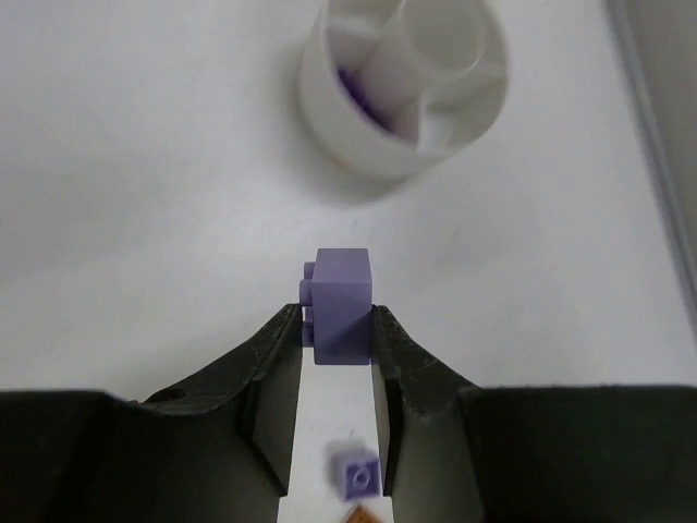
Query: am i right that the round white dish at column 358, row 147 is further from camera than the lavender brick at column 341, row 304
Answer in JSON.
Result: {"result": true}
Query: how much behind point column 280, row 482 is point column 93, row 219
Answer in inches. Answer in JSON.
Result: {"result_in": 8.0}
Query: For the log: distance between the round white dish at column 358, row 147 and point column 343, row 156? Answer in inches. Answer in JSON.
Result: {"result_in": 1.2}
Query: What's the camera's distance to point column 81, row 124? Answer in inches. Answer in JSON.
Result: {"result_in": 11.9}
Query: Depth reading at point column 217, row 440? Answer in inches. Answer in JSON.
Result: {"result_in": 2.2}
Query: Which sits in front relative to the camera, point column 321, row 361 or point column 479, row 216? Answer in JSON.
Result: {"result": "point column 321, row 361"}
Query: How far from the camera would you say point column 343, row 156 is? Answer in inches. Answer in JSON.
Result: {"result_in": 13.5}
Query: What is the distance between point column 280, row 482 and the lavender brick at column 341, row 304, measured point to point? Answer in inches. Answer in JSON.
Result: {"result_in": 2.2}
